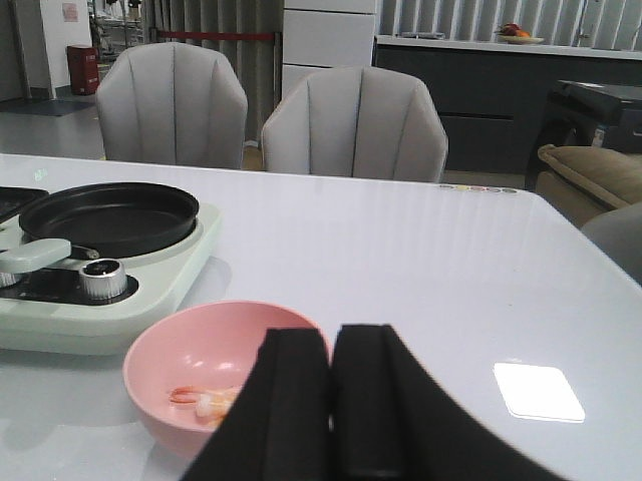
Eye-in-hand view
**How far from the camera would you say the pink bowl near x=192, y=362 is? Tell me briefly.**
Seen from the camera, the pink bowl near x=192, y=362 lies at a depth of 365 mm.

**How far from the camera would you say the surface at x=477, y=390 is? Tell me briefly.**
Seen from the camera, the surface at x=477, y=390 lies at a depth of 399 mm.

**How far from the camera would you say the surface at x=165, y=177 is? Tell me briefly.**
Seen from the camera, the surface at x=165, y=177 lies at a depth of 852 mm.

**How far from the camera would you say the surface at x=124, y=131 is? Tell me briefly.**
Seen from the camera, the surface at x=124, y=131 lies at a depth of 1659 mm.

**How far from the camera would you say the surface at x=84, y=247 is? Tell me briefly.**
Seen from the camera, the surface at x=84, y=247 lies at a depth of 428 mm.

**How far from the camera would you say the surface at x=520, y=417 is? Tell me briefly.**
Seen from the camera, the surface at x=520, y=417 lies at a depth of 373 mm.

